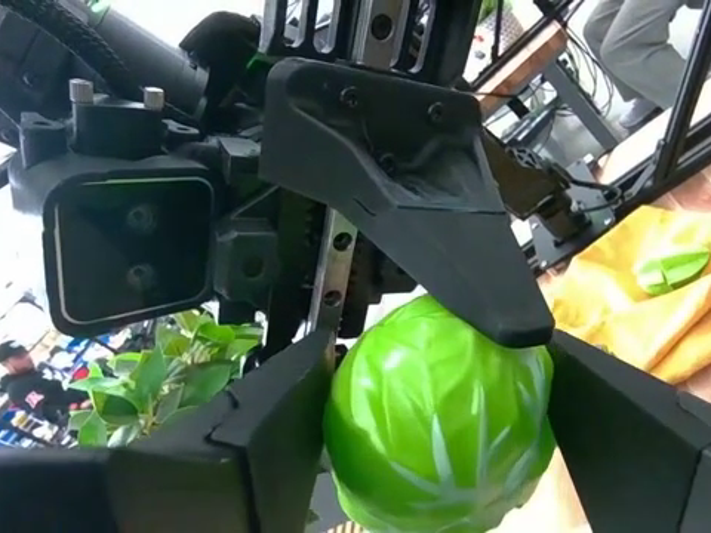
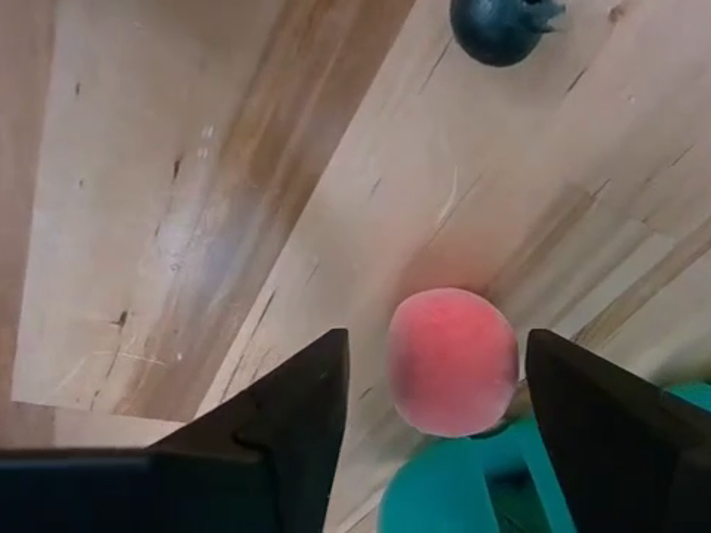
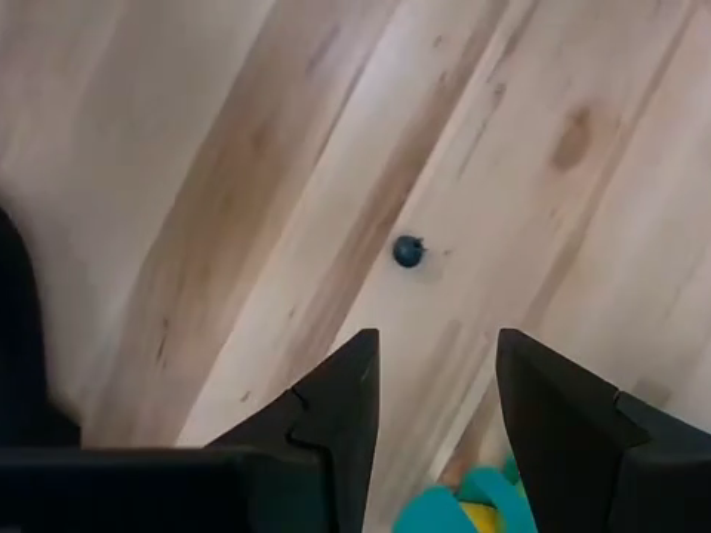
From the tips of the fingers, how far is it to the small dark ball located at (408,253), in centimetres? approx. 11.3cm
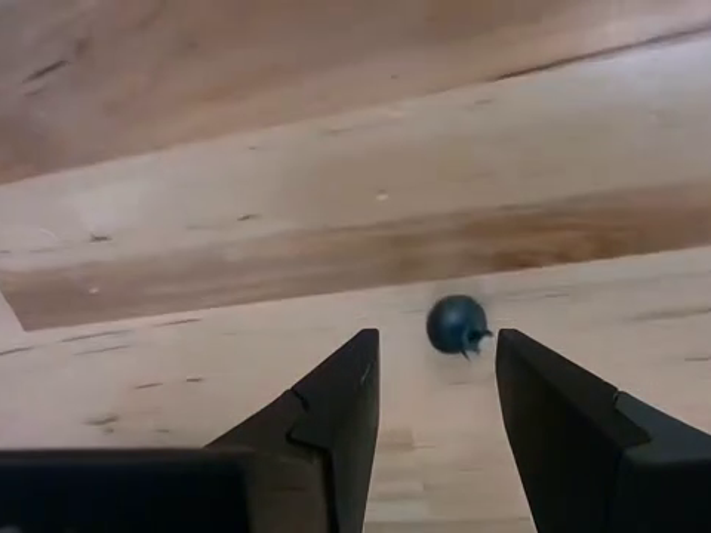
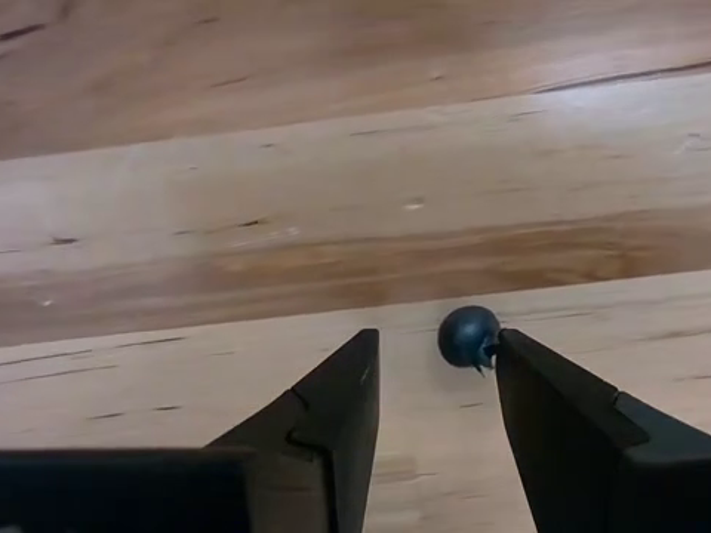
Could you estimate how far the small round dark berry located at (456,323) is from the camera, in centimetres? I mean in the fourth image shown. approx. 12.0cm
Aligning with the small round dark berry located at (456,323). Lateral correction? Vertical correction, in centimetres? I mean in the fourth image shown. 0.3cm right / 0.2cm up
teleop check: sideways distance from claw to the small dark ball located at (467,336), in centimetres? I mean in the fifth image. 0.5cm right
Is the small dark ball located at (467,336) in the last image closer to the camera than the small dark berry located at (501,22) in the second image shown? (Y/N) N
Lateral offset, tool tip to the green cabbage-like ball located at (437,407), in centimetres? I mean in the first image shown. 0.4cm left
